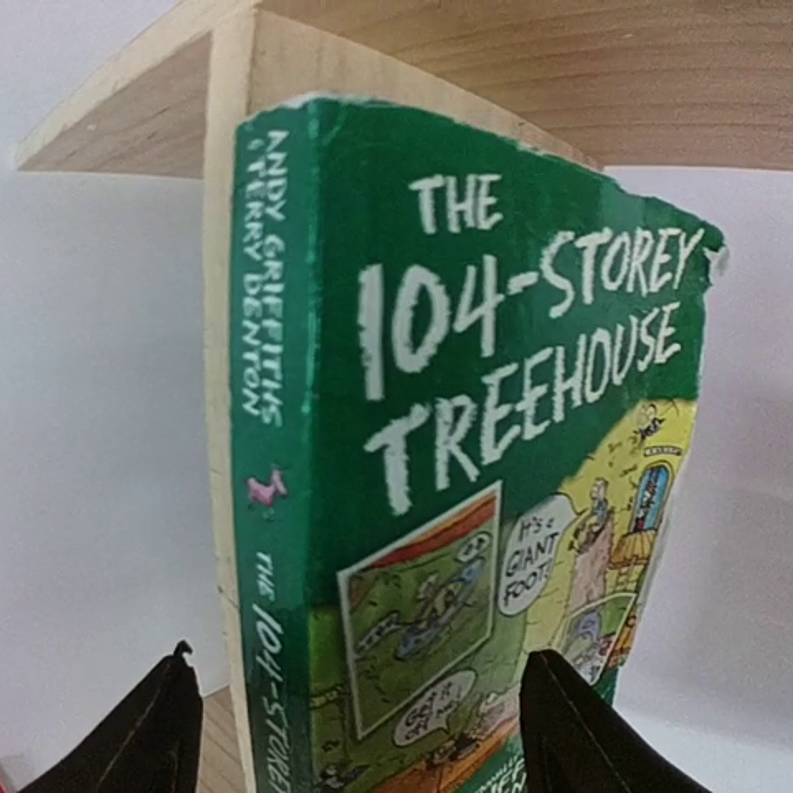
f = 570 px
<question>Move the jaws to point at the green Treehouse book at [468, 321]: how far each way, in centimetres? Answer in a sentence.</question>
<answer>You point straight at the green Treehouse book at [468, 321] after moving 1.7 centimetres right and 6.1 centimetres up.</answer>
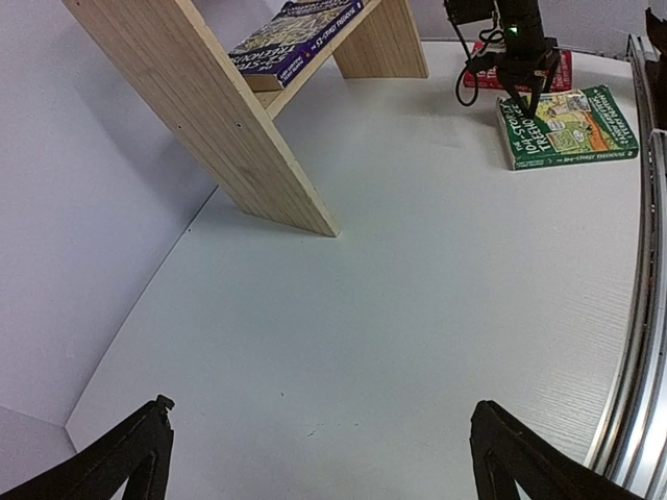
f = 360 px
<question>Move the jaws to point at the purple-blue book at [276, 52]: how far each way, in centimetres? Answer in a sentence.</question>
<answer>You point straight at the purple-blue book at [276, 52] after moving 5.5 centimetres left and 13.1 centimetres up.</answer>
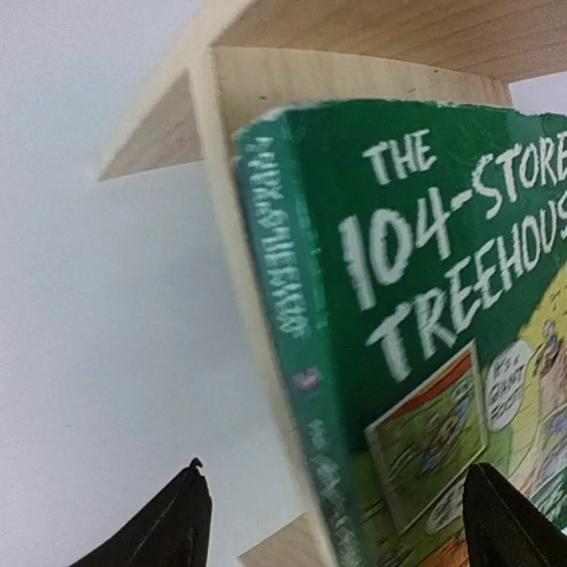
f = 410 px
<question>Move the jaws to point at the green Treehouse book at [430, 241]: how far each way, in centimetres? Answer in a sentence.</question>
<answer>You point straight at the green Treehouse book at [430, 241] after moving 2.0 centimetres right and 5.9 centimetres up.</answer>
